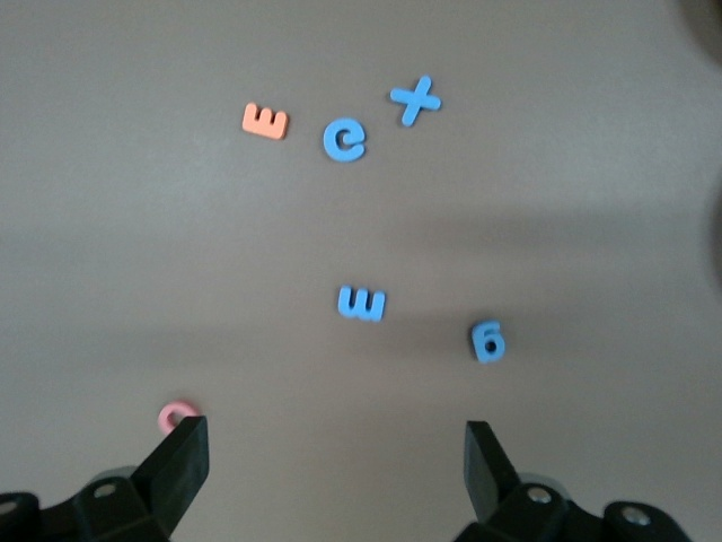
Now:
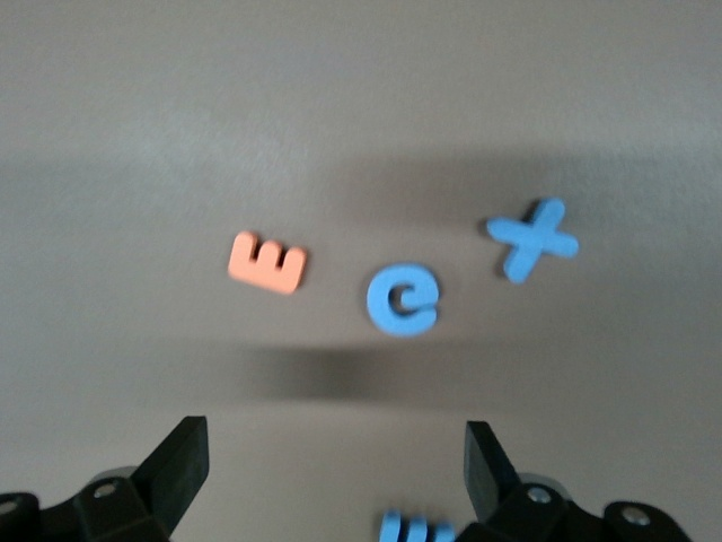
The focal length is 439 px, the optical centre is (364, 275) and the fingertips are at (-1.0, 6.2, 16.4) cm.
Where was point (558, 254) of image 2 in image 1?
[430, 108]
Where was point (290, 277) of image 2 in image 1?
[279, 128]
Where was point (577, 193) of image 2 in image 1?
[437, 71]
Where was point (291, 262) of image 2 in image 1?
[279, 120]
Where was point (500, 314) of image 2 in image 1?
[401, 148]
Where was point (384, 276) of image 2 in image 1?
[333, 126]
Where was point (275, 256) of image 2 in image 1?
[269, 117]
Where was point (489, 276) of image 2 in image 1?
[393, 125]
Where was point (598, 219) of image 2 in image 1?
[451, 87]
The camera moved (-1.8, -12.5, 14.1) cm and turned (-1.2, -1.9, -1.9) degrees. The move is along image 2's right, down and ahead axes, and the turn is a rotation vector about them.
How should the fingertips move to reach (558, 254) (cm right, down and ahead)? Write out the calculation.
Same point in image 1: (430, 108)
Lens distortion: small
Corrected for the turn = (430, 108) rotated by (1.2, 1.9, 1.9) degrees = (451, 99)
Shift in y = 99 − 254 = -155 px
Pixels from centre = 99 − 275 = -176 px
Depth = (focal length × move down − pixels from centre × move ahead) ÷ shift = (439 × (-12.5) − (-176) × 14.1) ÷ (-155) = (-5487.5 − (-2481.6)) ÷ (-155) = -3005.9 ÷ (-155) = 19.4 cm
Right of the camera = (x − centre x) × depth ÷ focal length = (558 − 364) × 19.4 ÷ 439 = 8.6 cm
Down from the camera = (y − centre y) × depth ÷ focal length = (254 − 275) × 19.4 ÷ 439 = -0.9 cm
Offset = (right, down, depth) − fingertips = (8.6, -0.9, 19.4) − (-1.0, 6.2, 16.4) = (9.6, -7.1, 3.0) cm
Is that point where the fingertips would close? no
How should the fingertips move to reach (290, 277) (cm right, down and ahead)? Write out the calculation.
Same point in image 1: (279, 128)
Lens distortion: small
Corrected for the turn = (279, 128) rotated by (1.2, 1.9, 1.9) degrees = (299, 116)
Shift in y = 116 − 277 = -161 px
Pixels from centre = 116 − 275 = -159 px
Depth = (focal length × move down − pixels from centre × move ahead) ÷ shift = (439 × (-12.5) − (-159) × 14.1) ÷ (-161) = (-5487.5 − (-2241.9)) ÷ (-161) = -3245.6 ÷ (-161) = 20.2 cm
Right of the camera = (x − centre x) × depth ÷ focal length = (290 − 364) × 20.2 ÷ 439 = -3.4 cm
Down from the camera = (y − centre y) × depth ÷ focal length = (277 − 275) × 20.2 ÷ 439 = 0.1 cm
Offset = (right, down, depth) − fingertips = (-3.4, 0.1, 20.2) − (-1.0, 6.2, 16.4) = (-2.4, -6.1, 3.8) cm
Is that point where the fingertips would close? no
